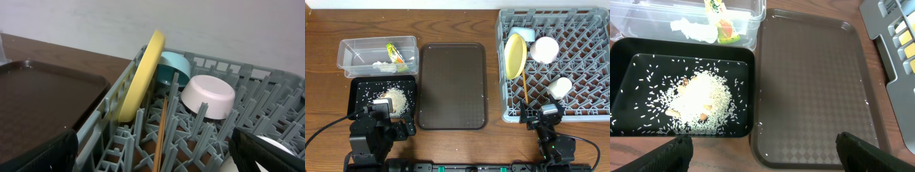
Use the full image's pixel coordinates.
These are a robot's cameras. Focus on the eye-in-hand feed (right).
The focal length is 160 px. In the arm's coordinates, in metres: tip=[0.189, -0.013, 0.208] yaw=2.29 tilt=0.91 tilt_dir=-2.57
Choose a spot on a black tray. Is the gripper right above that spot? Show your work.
Black tray: pixel (619, 57)
Going straight down, the gripper lands at: (741, 152)
Offset right in the image ≈ -0.251 m
Offset up in the image ≈ 0.167 m
Image right, in the arm's axes = (cos(yaw), sin(yaw)) = (cos(2.29), sin(2.29)) = (-0.659, 0.752)
Image up, in the arm's axes = (-sin(yaw), cos(yaw)) = (-0.752, -0.659)
Move = offset right × image right + offset up × image up = -0.251 × (-0.659, 0.752) + 0.167 × (-0.752, -0.659) = (0.040, -0.299) m
Goal = tip + move = (0.189, -0.013) + (0.040, -0.299) = (0.229, -0.312) m
Length of the move = √(0.040² + (-0.299)²) = 0.302 m
Lined up (within 0.02 m)? 0.302 ≥ 0.02, so no
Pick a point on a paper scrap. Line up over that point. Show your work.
Paper scrap: pixel (694, 29)
Going straight down, the gripper lands at: (741, 152)
Offset right in the image ≈ -0.122 m
Offset up in the image ≈ 0.241 m
Image right, in the arm's axes = (cos(yaw), sin(yaw)) = (cos(2.29), sin(2.29)) = (-0.659, 0.752)
Image up, in the arm's axes = (-sin(yaw), cos(yaw)) = (-0.752, -0.659)
Move = offset right × image right + offset up × image up = -0.122 × (-0.659, 0.752) + 0.241 × (-0.752, -0.659) = (-0.101, -0.251) m
Goal = tip + move = (0.189, -0.013) + (-0.101, -0.251) = (0.088, -0.264) m
Length of the move = √((-0.101)² + (-0.251)²) = 0.271 m
Lined up before moving (within 0.02 m)? 0.271 ≥ 0.02, so no
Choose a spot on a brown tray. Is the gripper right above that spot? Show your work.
Brown tray: pixel (815, 81)
Going straight down, the gripper lands at: (741, 152)
Offset right in the image ≈ 0.167 m
Offset up in the image ≈ 0.162 m
Image right, in the arm's axes = (cos(yaw), sin(yaw)) = (cos(2.29), sin(2.29)) = (-0.659, 0.752)
Image up, in the arm's axes = (-sin(yaw), cos(yaw)) = (-0.752, -0.659)
Move = offset right × image right + offset up × image up = 0.167 × (-0.659, 0.752) + 0.162 × (-0.752, -0.659) = (-0.232, 0.019) m
Goal = tip + move = (0.189, -0.013) + (-0.232, 0.019) = (-0.043, 0.006) m
Length of the move = √((-0.232)² + 0.019²) = 0.233 m
Lined up (within 0.02 m)? 0.233 ≥ 0.02, so no
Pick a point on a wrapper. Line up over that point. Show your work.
Wrapper: pixel (722, 21)
Going straight down, the gripper lands at: (741, 152)
Offset right in the image ≈ -0.060 m
Offset up in the image ≈ 0.239 m
Image right, in the arm's axes = (cos(yaw), sin(yaw)) = (cos(2.29), sin(2.29)) = (-0.659, 0.752)
Image up, in the arm's axes = (-sin(yaw), cos(yaw)) = (-0.752, -0.659)
Move = offset right × image right + offset up × image up = -0.060 × (-0.659, 0.752) + 0.239 × (-0.752, -0.659) = (-0.140, -0.203) m
Goal = tip + move = (0.189, -0.013) + (-0.140, -0.203) = (0.049, -0.216) m
Length of the move = √((-0.140)² + (-0.203)²) = 0.247 m
Lined up before moving (within 0.02 m)? 0.247 ≥ 0.02, so no
